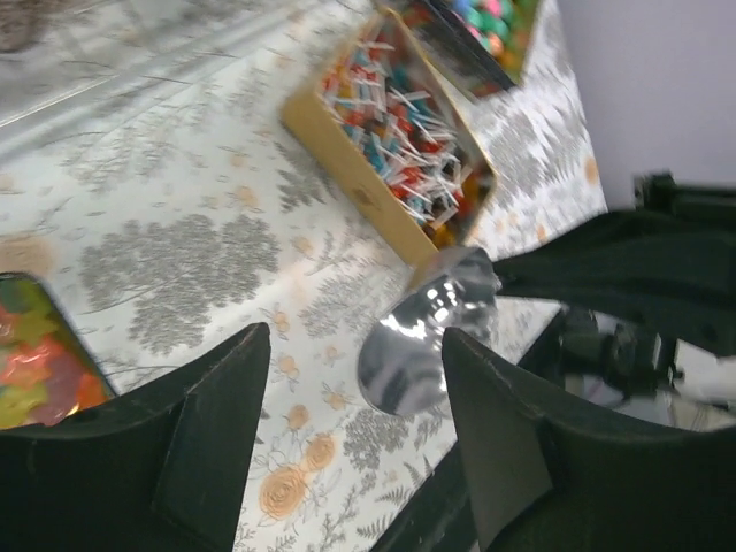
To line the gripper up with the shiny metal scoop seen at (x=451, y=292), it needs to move 4.7 centimetres to the right.
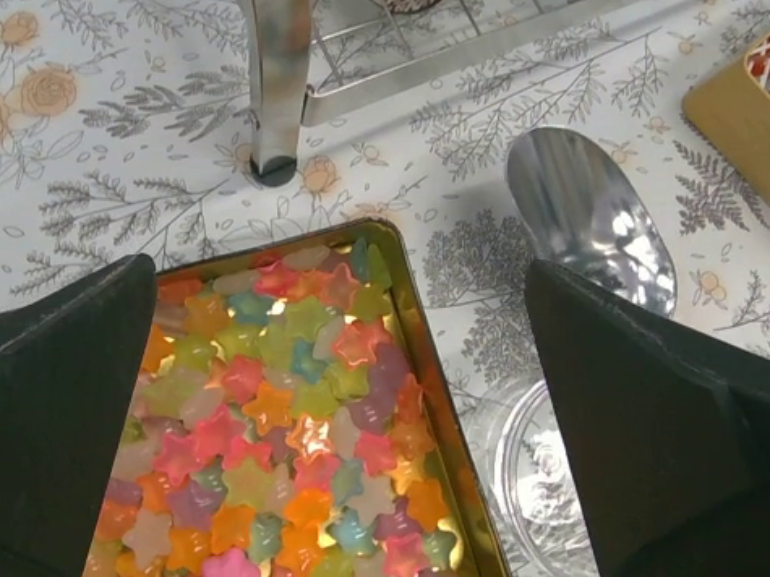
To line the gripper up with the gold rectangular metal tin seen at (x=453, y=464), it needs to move 4.6 centimetres to the right.
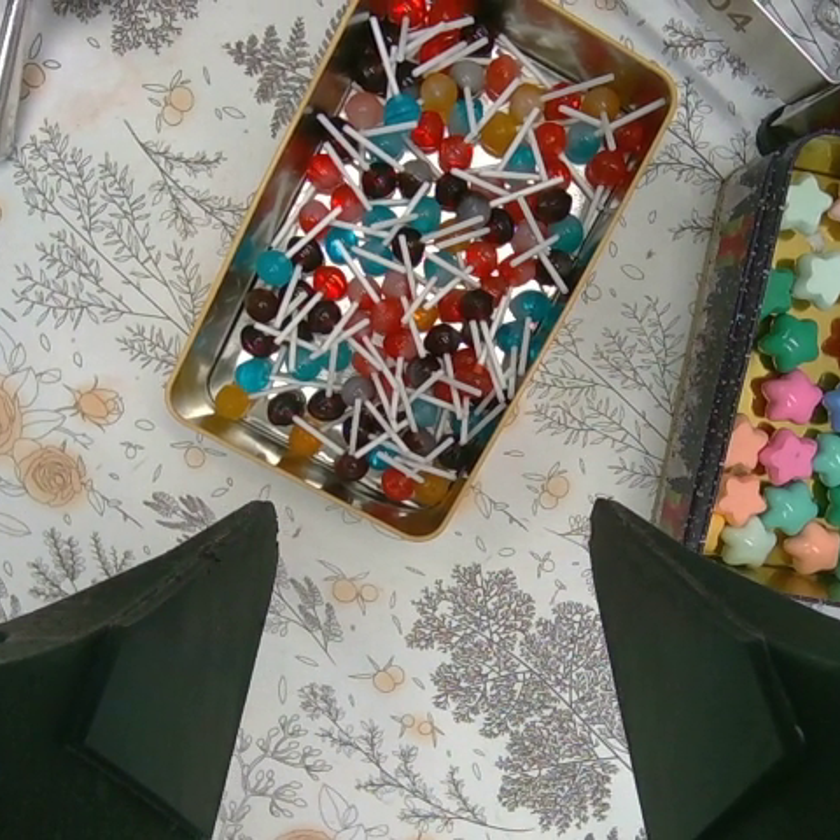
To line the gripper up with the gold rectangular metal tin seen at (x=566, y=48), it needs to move 4.7 centimetres to the right.
